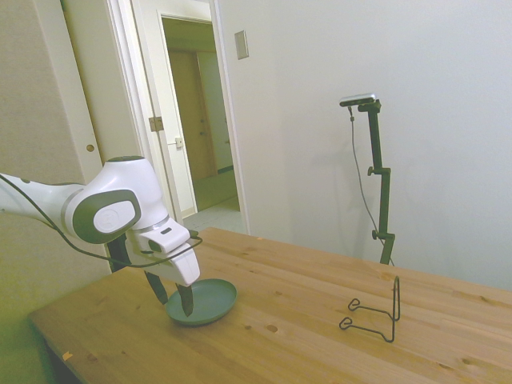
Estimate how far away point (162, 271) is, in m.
0.633
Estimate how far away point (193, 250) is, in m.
0.605
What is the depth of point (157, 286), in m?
0.704
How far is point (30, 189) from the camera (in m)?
0.529
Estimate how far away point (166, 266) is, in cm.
61.6
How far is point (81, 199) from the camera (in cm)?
50.4
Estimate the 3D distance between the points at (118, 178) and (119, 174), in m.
0.007
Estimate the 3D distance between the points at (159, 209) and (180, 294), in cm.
18.1
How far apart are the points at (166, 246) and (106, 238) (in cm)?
9.9
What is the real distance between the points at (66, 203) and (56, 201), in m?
0.041
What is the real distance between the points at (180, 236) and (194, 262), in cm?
5.8
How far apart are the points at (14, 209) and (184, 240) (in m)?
0.279
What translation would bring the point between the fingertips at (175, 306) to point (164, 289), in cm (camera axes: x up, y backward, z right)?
3.3, -2.1, -3.1
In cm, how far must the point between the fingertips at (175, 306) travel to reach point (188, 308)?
5.2
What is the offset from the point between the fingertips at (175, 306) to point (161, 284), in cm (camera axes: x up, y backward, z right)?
4.6, -1.3, -3.6
